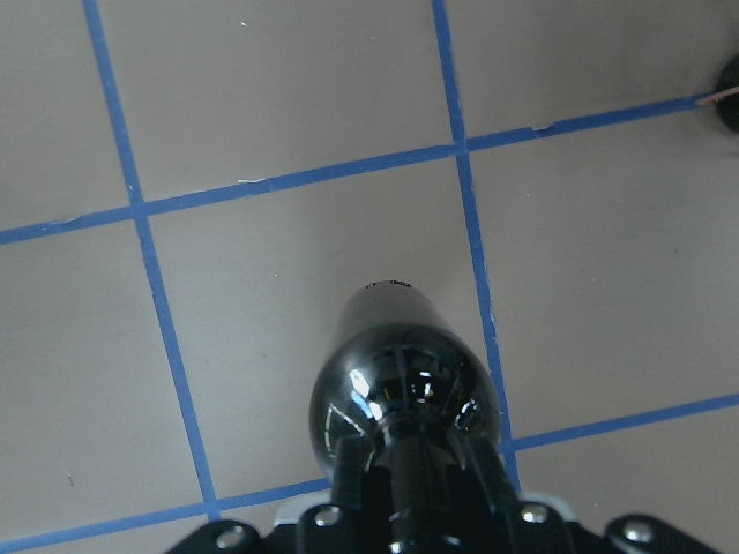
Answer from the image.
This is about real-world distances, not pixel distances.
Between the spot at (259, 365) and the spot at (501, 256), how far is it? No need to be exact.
Straight line: 20 centimetres.
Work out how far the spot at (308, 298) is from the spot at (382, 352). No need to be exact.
Roughly 22 centimetres.
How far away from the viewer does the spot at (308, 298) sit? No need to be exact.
The camera is 41 centimetres from the spot at (308, 298).
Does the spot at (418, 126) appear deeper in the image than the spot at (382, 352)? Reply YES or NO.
YES.
